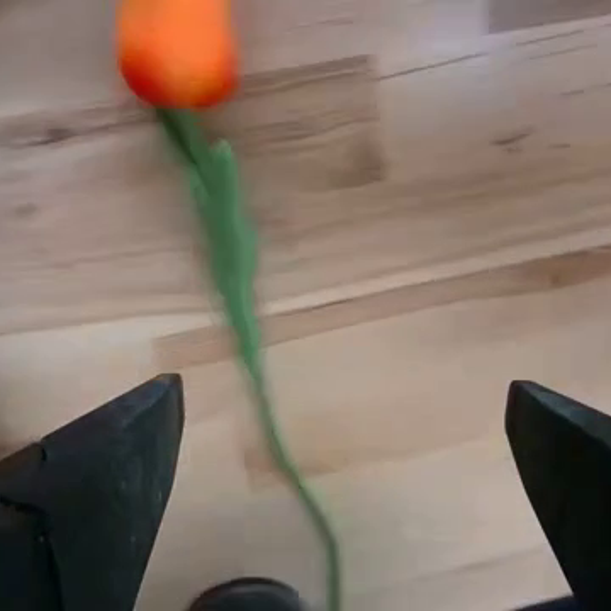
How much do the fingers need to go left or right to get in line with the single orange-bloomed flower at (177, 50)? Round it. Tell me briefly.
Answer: From here, 0.04 m left.
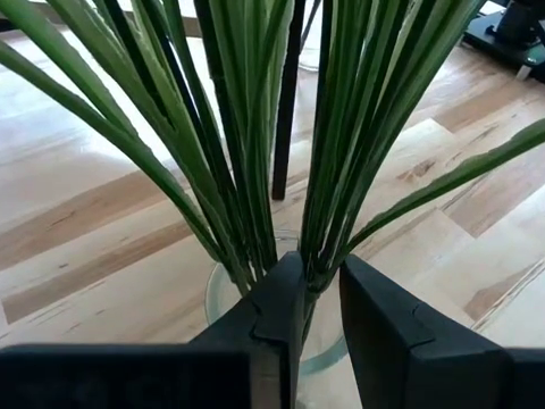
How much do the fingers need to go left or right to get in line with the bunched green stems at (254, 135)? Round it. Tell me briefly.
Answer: From here, 0.02 m left.
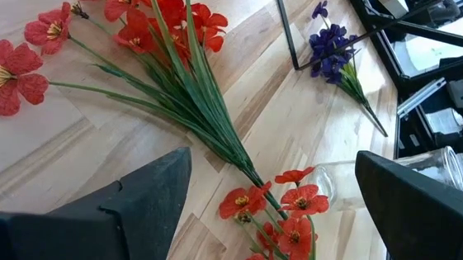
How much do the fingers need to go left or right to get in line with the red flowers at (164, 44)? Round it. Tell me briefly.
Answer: From here, 0.07 m left.
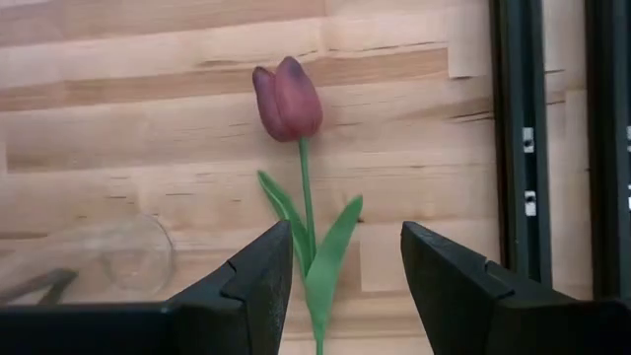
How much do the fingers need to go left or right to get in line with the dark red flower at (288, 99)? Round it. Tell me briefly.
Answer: From here, 0.03 m left.
